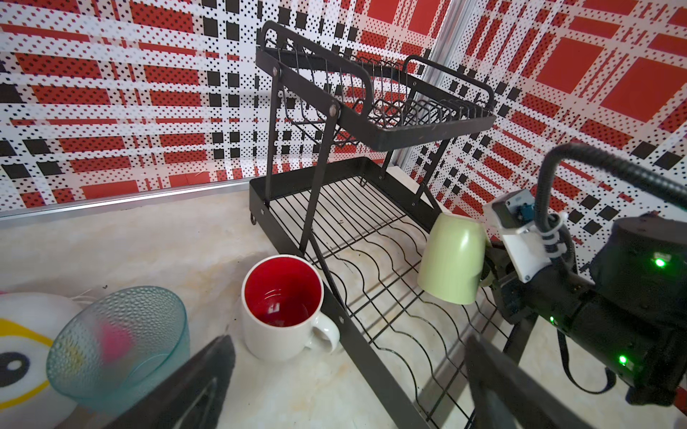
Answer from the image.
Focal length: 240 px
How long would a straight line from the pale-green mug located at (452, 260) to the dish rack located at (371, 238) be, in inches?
6.6 inches
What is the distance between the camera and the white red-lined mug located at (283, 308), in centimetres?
30.8 centimetres
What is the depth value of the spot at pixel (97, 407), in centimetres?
16.4 centimetres
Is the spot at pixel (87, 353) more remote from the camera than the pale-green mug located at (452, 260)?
nope
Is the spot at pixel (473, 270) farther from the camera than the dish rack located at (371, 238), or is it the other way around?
the dish rack located at (371, 238)
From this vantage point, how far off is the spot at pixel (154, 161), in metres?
0.422 metres
